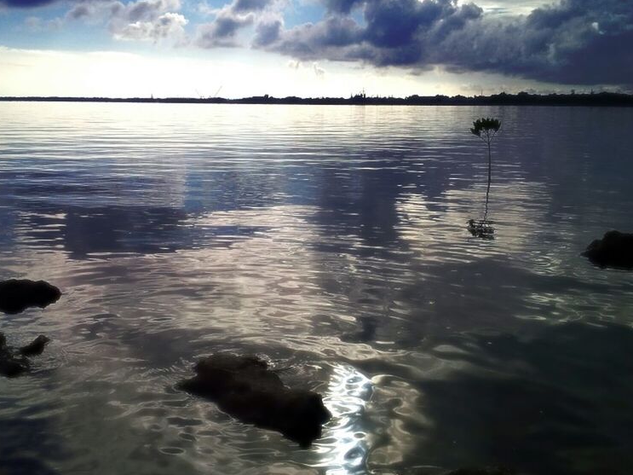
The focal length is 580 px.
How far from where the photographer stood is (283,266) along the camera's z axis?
649 inches

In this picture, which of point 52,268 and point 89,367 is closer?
point 89,367

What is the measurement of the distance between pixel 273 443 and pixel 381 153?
153 feet

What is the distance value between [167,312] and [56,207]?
14633 mm

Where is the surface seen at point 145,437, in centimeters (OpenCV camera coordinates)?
(-233, 270, 787)

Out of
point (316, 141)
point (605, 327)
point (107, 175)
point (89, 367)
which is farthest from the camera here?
point (316, 141)

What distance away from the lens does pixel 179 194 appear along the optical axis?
28991mm

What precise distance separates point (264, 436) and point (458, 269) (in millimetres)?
9718

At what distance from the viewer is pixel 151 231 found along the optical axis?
20.8m

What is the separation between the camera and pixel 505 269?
16.4 meters

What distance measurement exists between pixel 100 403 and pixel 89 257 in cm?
947

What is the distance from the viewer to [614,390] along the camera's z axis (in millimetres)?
9588

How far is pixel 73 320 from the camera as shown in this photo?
11.9 meters

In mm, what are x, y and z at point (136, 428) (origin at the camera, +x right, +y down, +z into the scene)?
(-2497, 2648, 8036)

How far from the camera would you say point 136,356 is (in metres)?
10.3

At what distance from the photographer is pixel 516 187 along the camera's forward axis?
110 ft

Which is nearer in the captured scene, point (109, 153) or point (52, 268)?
point (52, 268)

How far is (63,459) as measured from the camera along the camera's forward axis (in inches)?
289

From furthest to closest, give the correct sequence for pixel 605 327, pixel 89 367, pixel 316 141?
1. pixel 316 141
2. pixel 605 327
3. pixel 89 367

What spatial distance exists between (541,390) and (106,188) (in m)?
25.7

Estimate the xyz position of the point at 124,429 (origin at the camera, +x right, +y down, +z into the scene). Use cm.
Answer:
(-266, 265, 801)

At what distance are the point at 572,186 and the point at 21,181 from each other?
31011 millimetres

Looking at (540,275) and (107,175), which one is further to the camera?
(107,175)
